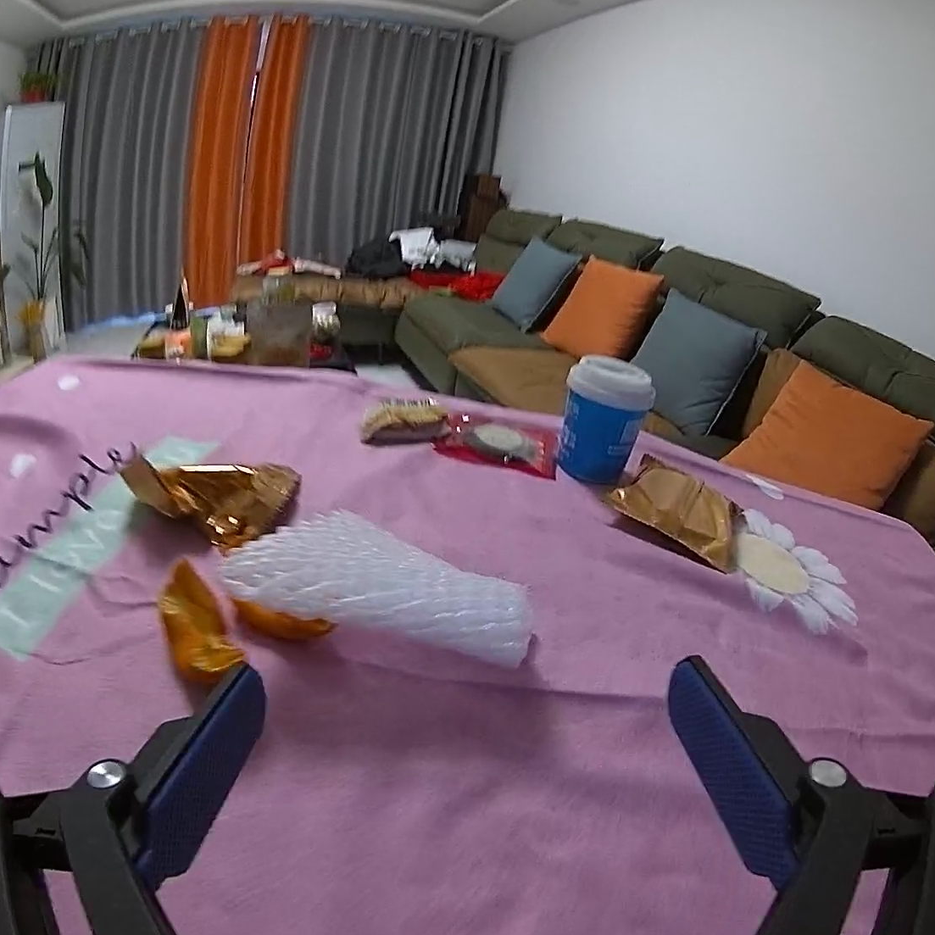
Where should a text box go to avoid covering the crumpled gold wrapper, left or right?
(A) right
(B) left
A
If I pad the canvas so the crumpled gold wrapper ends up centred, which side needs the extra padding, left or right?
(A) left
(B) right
A
